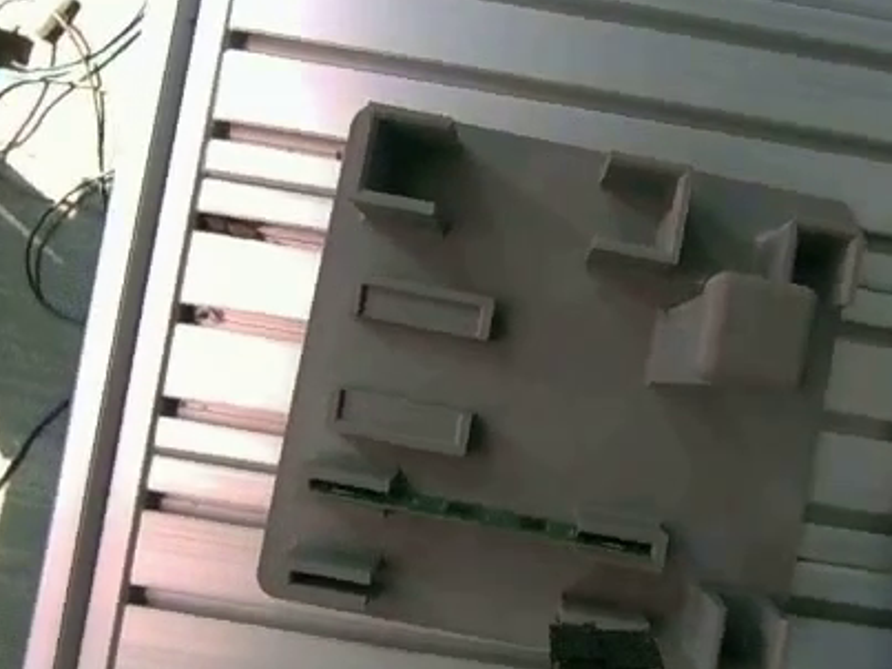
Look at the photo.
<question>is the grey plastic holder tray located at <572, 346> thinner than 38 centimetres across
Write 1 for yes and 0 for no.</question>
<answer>1</answer>
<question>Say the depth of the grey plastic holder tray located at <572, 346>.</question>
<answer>roughly 0.364 metres</answer>
